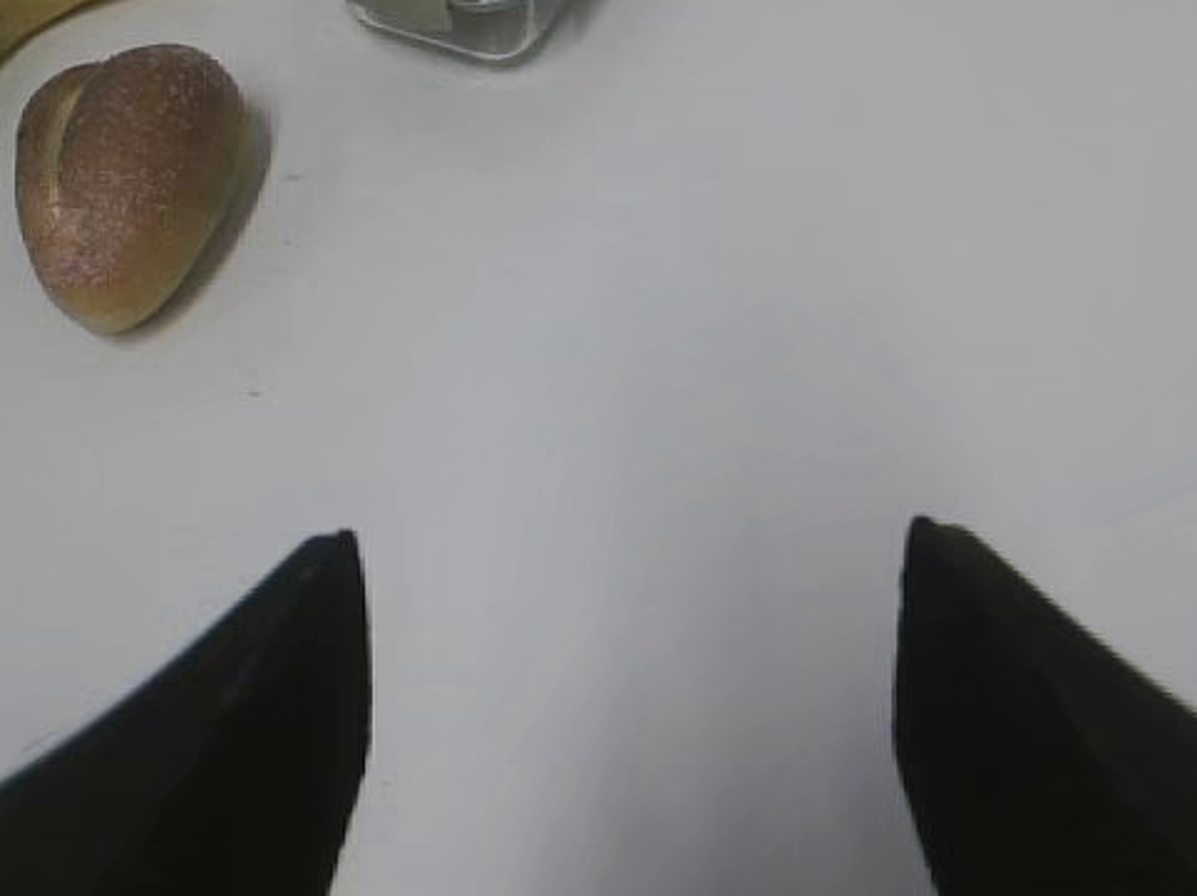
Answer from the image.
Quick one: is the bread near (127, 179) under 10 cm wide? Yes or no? yes
